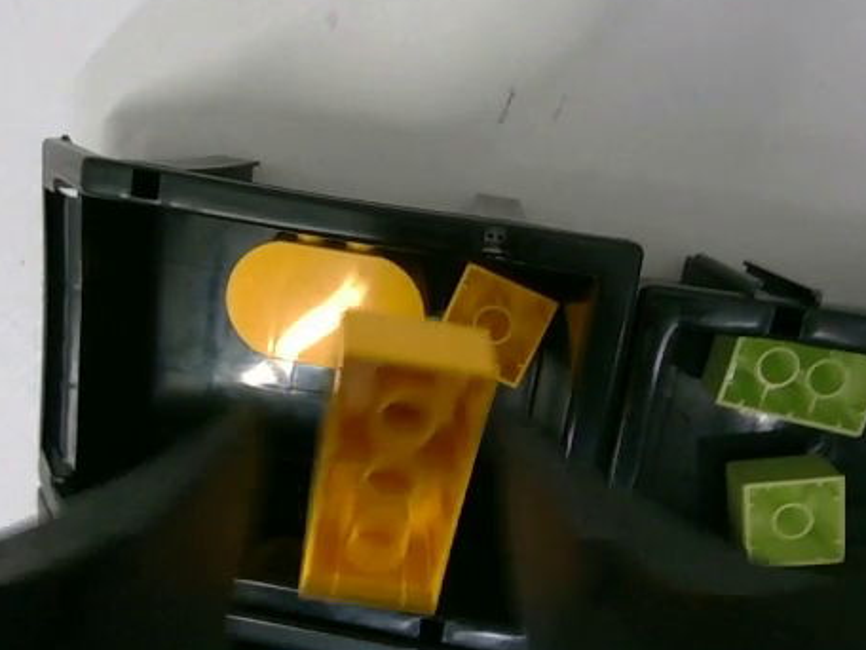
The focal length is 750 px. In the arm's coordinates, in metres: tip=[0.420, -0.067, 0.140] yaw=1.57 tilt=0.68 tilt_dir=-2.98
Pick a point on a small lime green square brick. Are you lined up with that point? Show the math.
Small lime green square brick: pixel (789, 498)
Going straight down, the gripper lands at: (376, 426)
Offset right in the image ≈ 0.122 m
Offset up in the image ≈ -0.055 m
Image right, in the arm's axes = (cos(yaw), sin(yaw)) = (cos(1.57), sin(1.57)) = (0.001, 1.000)
Image up, in the arm's axes = (-sin(yaw), cos(yaw)) = (-1.000, 0.001)
Move = offset right × image right + offset up × image up = 0.122 × (0.001, 1.000) + (-0.055) × (-1.000, 0.001) = (0.055, 0.122) m
New position = tip + move = (0.420, -0.067) + (0.055, 0.122) = (0.475, 0.055) m
Distance to move = √(0.055² + 0.122²) = 0.134 m
Lined up (within 0.02 m)? 0.134 ≥ 0.02, so no
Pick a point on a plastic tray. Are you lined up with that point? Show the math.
Plastic tray: pixel (147, 356)
Going straight down, the gripper lands at: (376, 426)
Offset right in the image ≈ -0.106 m
Offset up in the image ≈ -0.016 m (measured parallel to the ground, though from here the point appears above the landing spot)
Image right, in the arm's axes = (cos(yaw), sin(yaw)) = (cos(1.57), sin(1.57)) = (0.001, 1.000)
Image up, in the arm's axes = (-sin(yaw), cos(yaw)) = (-1.000, 0.001)
Move = offset right × image right + offset up × image up = -0.106 × (0.001, 1.000) + (-0.016) × (-1.000, 0.001) = (0.016, -0.106) m
New position = tip + move = (0.420, -0.067) + (0.016, -0.106) = (0.436, -0.173) m
Distance to move = √(0.016² + (-0.106)²) = 0.107 m
Lined up (within 0.02 m)? 0.107 ≥ 0.02, so no
